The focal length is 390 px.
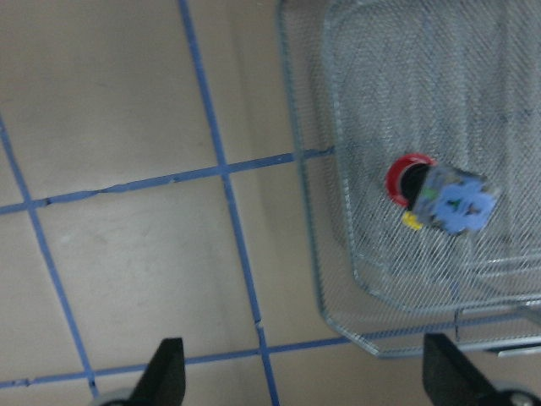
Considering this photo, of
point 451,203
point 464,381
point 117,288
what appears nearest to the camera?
point 464,381

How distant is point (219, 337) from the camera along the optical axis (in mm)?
501

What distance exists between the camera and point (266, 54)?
410 mm

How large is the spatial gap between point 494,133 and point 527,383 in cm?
33.1

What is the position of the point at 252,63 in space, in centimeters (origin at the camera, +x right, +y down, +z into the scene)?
(-2.4, -14.4, 41.3)

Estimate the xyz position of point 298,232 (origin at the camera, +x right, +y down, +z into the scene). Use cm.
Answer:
(2.8, 3.7, 46.0)

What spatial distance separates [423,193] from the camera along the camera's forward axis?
0.229 metres

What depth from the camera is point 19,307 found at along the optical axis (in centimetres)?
50.2

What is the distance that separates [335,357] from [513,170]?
0.306 metres

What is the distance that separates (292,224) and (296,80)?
161 millimetres

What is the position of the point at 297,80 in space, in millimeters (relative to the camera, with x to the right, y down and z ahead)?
(23, -127, 414)

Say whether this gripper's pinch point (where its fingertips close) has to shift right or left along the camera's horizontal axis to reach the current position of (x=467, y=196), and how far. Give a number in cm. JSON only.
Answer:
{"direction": "right", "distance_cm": 9.5}

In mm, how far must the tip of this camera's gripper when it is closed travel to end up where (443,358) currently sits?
55

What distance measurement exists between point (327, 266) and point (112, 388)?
34.0 centimetres

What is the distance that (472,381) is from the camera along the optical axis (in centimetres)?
11.2

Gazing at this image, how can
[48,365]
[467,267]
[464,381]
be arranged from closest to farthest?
[464,381] → [467,267] → [48,365]

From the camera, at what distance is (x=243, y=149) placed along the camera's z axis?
0.437 meters

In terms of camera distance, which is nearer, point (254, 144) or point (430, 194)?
point (430, 194)

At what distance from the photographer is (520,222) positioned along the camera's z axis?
0.428m

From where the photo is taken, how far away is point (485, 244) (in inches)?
17.24

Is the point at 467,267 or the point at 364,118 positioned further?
the point at 467,267

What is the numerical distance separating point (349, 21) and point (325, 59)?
0.139 feet

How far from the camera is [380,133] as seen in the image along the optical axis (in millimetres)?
418

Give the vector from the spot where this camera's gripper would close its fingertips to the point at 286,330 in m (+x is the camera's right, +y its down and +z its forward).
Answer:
(0.004, 0.104, 0.335)

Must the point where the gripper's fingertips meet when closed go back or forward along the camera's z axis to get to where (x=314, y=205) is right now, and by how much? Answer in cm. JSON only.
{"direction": "forward", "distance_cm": 29.0}

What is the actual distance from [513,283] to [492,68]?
0.789 ft
